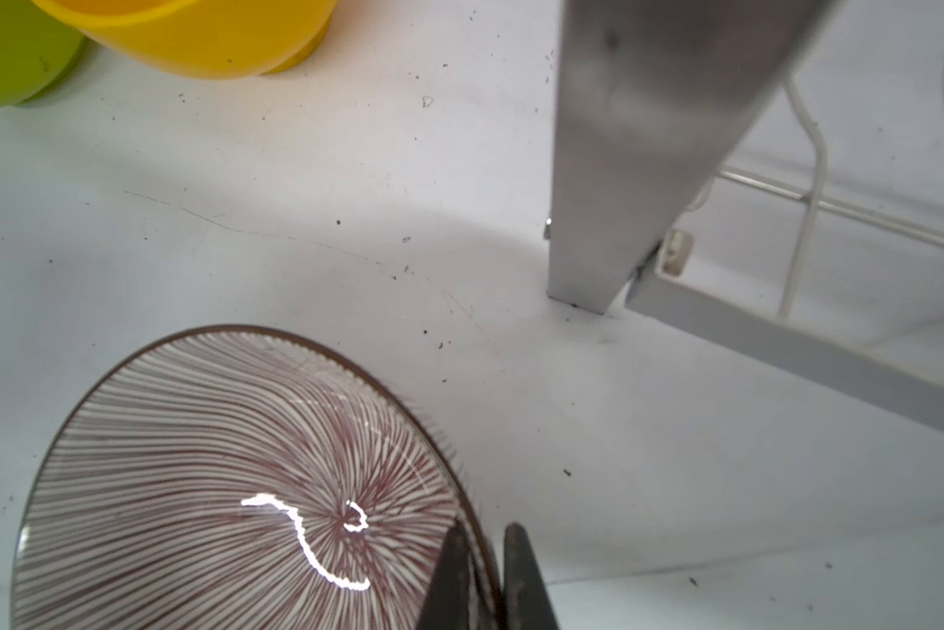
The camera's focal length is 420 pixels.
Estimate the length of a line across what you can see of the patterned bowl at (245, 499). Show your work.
Actual span ≈ 11.0 cm
Opposite edges: (25, 515), (475, 515)
Span in the image = 475 - 25 = 450 px
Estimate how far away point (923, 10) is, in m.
0.136
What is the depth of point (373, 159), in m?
0.161
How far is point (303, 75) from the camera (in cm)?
17.2
